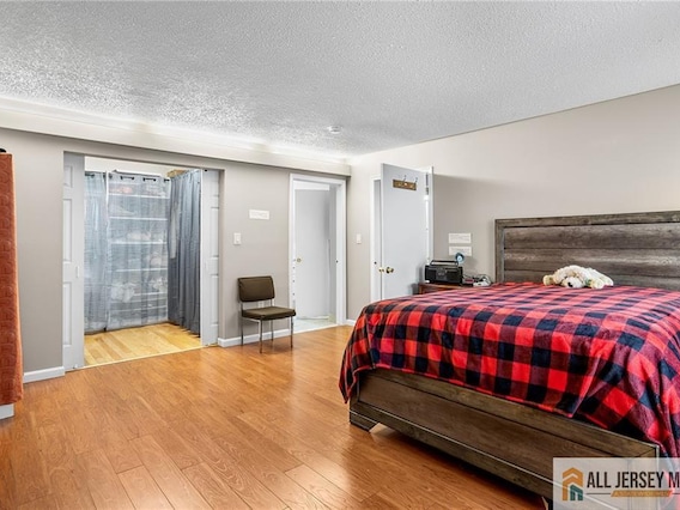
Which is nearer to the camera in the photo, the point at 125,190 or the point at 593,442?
the point at 593,442

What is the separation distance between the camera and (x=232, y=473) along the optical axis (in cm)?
212

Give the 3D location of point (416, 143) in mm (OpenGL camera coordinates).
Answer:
(956, 1418, -5151)

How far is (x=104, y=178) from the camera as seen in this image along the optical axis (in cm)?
534

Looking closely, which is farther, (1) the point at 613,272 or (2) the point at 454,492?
(1) the point at 613,272

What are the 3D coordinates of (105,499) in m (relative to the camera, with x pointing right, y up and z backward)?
(-1.12, -1.17, -1.88)

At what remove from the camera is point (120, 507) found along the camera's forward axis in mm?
1832

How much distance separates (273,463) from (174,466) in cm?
54

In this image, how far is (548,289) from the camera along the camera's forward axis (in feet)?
10.9

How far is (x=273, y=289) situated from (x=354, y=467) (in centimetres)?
306

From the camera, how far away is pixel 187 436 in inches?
99.5

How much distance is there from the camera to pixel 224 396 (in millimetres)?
3192

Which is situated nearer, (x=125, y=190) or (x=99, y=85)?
(x=99, y=85)

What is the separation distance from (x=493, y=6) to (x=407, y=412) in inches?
90.0

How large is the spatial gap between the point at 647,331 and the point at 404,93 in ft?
8.05

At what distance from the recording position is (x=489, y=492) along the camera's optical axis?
200cm

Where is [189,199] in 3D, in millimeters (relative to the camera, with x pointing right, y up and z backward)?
(-2029, 751, -5352)

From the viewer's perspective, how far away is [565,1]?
84.3 inches

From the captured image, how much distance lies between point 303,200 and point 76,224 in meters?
3.46

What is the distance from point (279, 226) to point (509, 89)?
3.03m

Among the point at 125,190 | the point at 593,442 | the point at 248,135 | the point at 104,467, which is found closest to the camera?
the point at 593,442

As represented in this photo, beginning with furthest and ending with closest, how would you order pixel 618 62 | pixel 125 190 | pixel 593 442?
pixel 125 190, pixel 618 62, pixel 593 442

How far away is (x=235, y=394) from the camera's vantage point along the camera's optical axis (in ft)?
10.6
